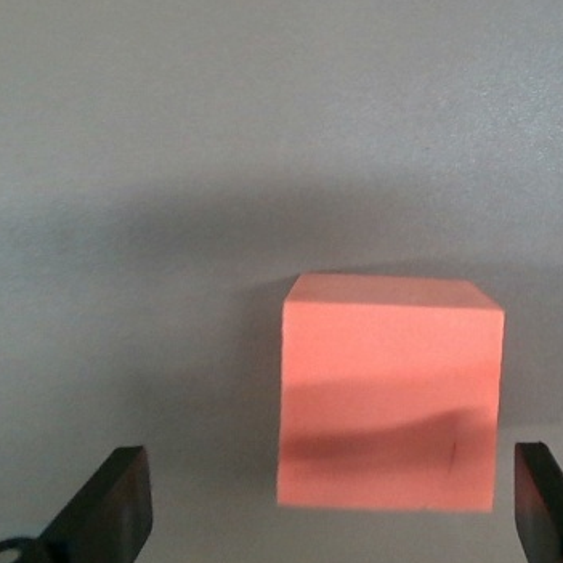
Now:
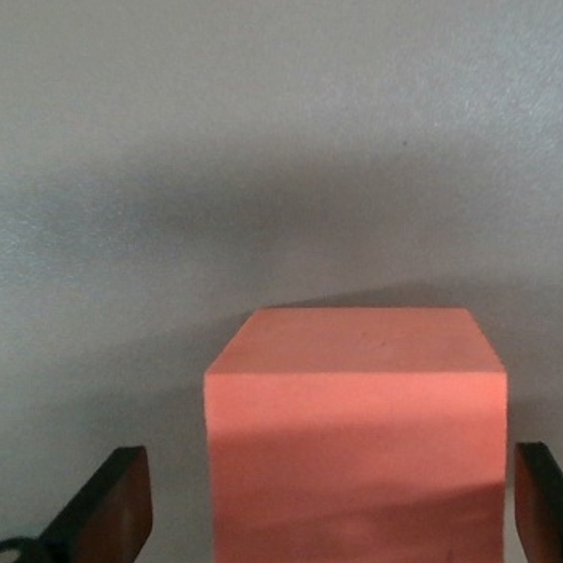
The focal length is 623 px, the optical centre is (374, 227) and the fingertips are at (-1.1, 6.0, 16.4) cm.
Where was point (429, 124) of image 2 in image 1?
[447, 134]
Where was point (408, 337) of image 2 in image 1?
[428, 291]
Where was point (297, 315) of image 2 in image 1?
[337, 277]
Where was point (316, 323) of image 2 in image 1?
[353, 281]
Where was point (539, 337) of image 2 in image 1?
[524, 307]
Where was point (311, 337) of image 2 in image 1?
[354, 288]
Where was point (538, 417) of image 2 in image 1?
[520, 371]
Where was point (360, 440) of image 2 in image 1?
[395, 355]
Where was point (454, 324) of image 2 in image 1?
[461, 287]
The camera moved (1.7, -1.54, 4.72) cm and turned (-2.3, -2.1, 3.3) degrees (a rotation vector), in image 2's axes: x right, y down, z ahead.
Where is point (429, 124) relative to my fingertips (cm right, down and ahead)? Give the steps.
In image 1: (447, 134)
Lens distortion: small
Without the rotation = (447, 134) rotated by (2.3, 2.1, -3.3) degrees = (465, 103)
Parallax in x = 465 - 429 = 36 px
Pixels from centre = 465 - 374 = 91 px
Depth = (focal length × move right - pixels from centre × move ahead) / parallax = (623 × 1.7 - 91 × 4.72) / 36 = (1059.1 - 429.52) / 36 = 629.58 / 36 = 17.5 cm
Right of the camera = (x - centre x) × depth / focal length = (429 - 374) × 17.5 / 623 = 1.5 cm
Down from the camera = (y - centre y) × depth / focal length = (124 - 227) × 17.5 / 623 = -2.9 cm
Offset = (right, down, depth) - fingertips = (1.5, -2.9, 17.5) - (-1.1, 6.0, 16.4) = (2.6, -8.9, 1.1) cm
Is that point where the fingertips would close? no
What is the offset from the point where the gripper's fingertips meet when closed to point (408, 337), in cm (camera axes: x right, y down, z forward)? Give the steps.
In image 1: (428, 291)
Lens distortion: small
Without the rotation = (428, 291) rotated by (2.3, 2.1, -3.3) degrees = (454, 262)
Parallax in y = 262 - 337 = -75 px
Pixels from centre = 262 - 227 = 35 px
Depth = (focal length × move down - pixels from centre × move ahead) / parallax = (623 × (-1.54) - 35 × 4.72) / (-75) = (-959.42 - 165.2) / (-75) = -1124.62 / (-75) = 15.0 cm
Right of the camera = (x - centre x) × depth / focal length = (408 - 374) × 15.0 / 623 = 0.8 cm
Down from the camera = (y - centre y) × depth / focal length = (337 - 227) × 15.0 / 623 = 2.6 cm
Offset = (right, down, depth) - fingertips = (0.8, 2.6, 15.0) - (-1.1, 6.0, 16.4) = (1.9, -3.4, -1.4) cm
Is that point where the fingertips would close? no
